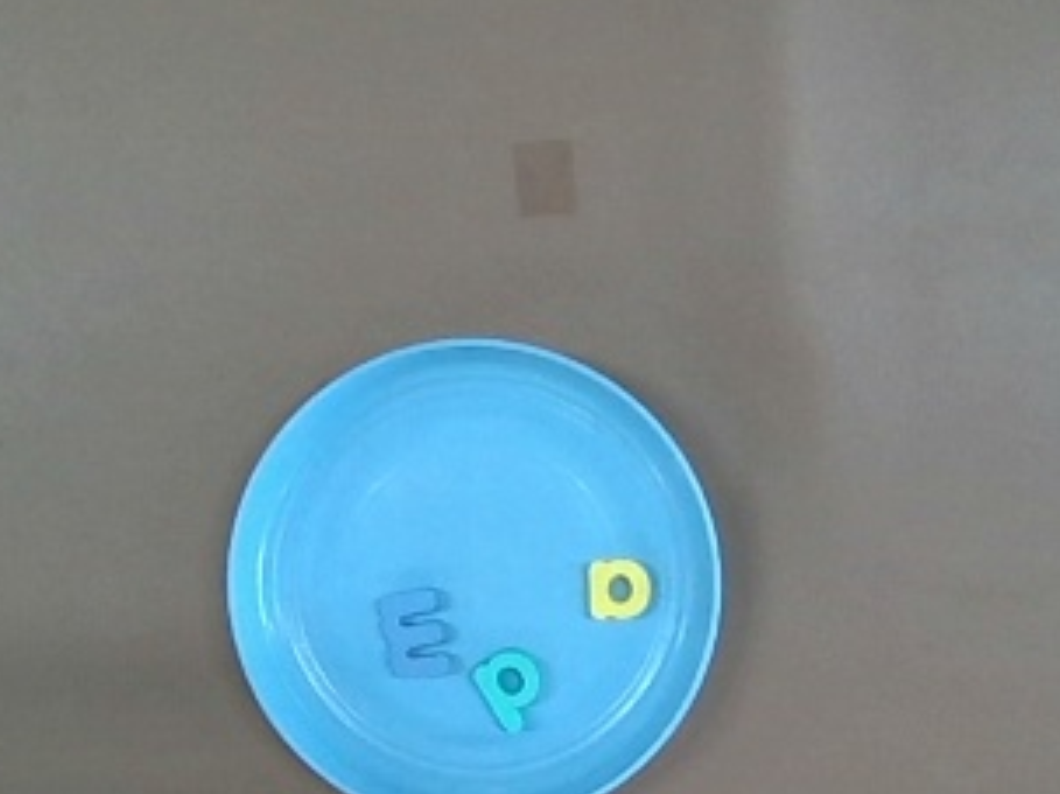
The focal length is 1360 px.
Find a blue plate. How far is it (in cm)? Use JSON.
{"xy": [470, 561], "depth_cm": 55.8}
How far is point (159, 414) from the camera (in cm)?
56.1
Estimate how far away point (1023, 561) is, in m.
0.56
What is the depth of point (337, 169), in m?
0.55
